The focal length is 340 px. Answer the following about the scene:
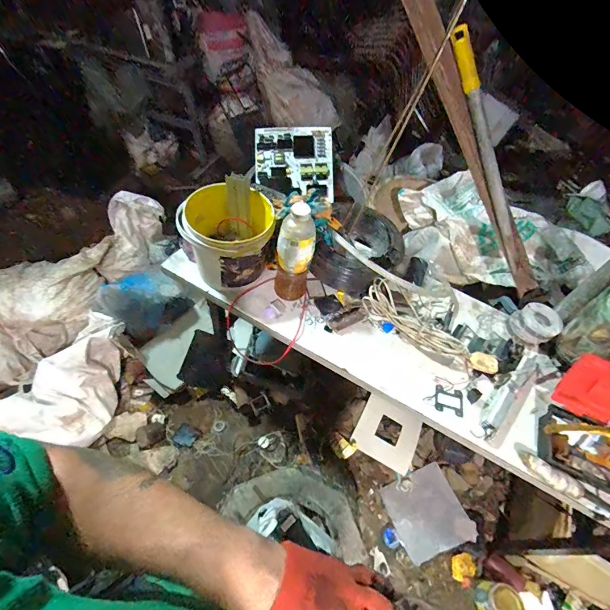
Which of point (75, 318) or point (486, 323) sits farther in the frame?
point (75, 318)

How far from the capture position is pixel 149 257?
150.9cm

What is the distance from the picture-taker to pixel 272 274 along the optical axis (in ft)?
2.981

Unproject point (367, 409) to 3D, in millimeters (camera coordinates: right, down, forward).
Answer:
(255, 424, 1401)

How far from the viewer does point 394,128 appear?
242.4 cm

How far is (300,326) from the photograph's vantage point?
2.736 ft

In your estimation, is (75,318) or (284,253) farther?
(75,318)

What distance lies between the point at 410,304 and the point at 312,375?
0.633m

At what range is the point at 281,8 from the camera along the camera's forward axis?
7.217 feet

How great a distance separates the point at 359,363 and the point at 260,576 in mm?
547

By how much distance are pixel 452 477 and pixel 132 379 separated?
1.317 meters

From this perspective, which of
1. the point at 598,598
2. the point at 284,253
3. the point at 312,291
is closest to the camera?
the point at 284,253

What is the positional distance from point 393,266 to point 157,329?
36.40 inches

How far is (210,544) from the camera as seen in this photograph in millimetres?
300

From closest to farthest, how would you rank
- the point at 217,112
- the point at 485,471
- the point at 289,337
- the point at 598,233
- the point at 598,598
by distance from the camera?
1. the point at 289,337
2. the point at 598,598
3. the point at 485,471
4. the point at 598,233
5. the point at 217,112

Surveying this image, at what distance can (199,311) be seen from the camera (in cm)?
134.5

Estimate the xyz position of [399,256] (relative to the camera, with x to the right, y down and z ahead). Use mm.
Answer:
(240, -123, 875)

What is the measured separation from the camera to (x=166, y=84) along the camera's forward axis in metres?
2.240

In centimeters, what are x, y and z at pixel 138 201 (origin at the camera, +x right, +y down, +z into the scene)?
(-71.5, -44.6, 148.2)

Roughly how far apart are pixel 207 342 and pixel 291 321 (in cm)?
62.6

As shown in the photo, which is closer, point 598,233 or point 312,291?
point 312,291

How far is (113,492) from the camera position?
307 mm

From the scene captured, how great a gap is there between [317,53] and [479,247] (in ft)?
6.643
